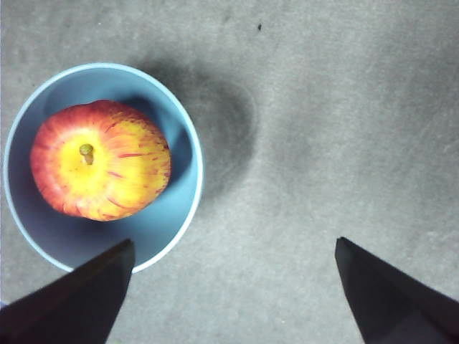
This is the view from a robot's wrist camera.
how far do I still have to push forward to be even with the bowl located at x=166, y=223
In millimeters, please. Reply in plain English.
Projected onto the approach axis, the distance from the fingertips to the bowl located at x=166, y=223 comes to 77 mm.
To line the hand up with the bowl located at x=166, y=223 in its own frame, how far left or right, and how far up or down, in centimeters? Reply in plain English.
Aligning the claw with the bowl located at x=166, y=223 in the gripper's own frame takes 4.5 cm to the left and 3.4 cm down.
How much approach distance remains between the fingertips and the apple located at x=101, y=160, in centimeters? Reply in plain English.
Depth-wise, along the approach, the apple located at x=101, y=160 lies in front of the fingers by 6.2 cm.
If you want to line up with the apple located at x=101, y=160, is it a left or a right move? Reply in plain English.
To center on the apple located at x=101, y=160, the arm must translate left.
